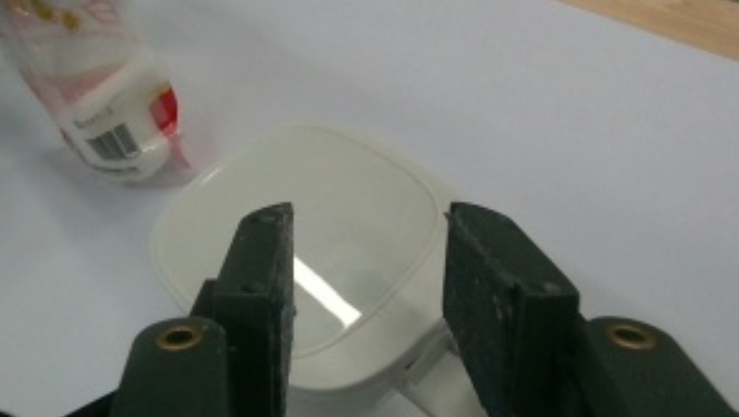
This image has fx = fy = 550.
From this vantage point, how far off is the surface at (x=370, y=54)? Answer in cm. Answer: Approximately 39 centimetres.
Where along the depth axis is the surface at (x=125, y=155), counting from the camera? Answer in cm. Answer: The camera is 29 centimetres from the surface at (x=125, y=155).
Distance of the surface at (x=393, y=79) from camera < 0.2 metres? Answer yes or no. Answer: No.
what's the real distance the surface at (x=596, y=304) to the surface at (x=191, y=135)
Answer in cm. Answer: About 26 centimetres.
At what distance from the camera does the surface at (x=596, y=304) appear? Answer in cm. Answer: I'd estimate 25 centimetres.
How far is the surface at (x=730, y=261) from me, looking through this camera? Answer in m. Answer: Maybe 0.25 metres.
